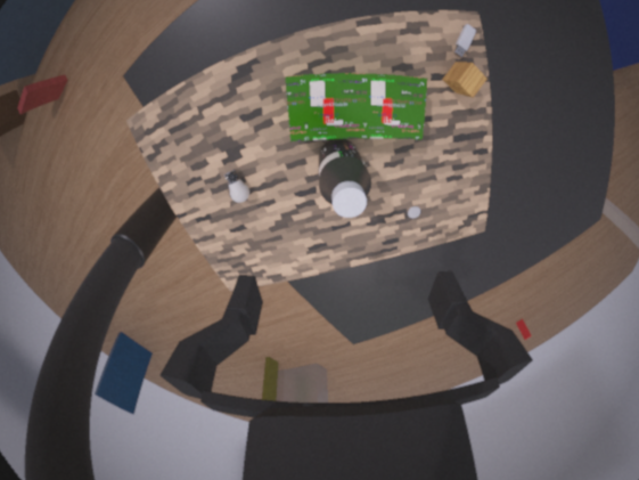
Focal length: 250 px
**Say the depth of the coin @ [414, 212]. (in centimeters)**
36.1cm

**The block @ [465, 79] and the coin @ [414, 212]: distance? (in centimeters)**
21.2cm

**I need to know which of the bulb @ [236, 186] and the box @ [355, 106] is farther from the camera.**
the bulb

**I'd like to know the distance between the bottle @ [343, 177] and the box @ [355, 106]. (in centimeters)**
8.1cm

